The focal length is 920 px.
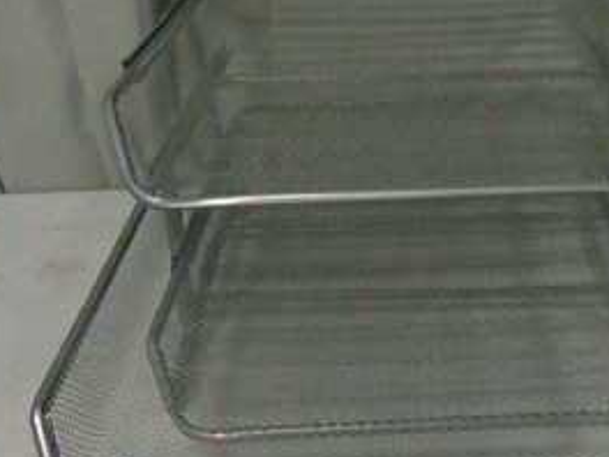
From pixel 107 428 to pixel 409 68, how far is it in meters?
0.396

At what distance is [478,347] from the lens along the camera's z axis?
55.4 cm

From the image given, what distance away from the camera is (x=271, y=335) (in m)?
0.583

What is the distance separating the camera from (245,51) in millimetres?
716

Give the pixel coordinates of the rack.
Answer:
(400, 192)

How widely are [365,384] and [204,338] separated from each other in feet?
0.349

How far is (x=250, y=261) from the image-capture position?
664mm

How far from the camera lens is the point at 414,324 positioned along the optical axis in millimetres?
582

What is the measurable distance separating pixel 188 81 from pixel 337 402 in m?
0.243

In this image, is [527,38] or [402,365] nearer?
[402,365]

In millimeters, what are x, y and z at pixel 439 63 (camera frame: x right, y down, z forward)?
(105, -127, 707)

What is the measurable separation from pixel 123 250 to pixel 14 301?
0.234 metres

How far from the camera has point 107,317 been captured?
448mm

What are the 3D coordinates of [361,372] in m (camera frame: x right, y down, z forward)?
(0.034, 0.085, 0.542)

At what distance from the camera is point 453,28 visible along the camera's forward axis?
692 mm

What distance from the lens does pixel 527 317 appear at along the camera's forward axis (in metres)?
0.576
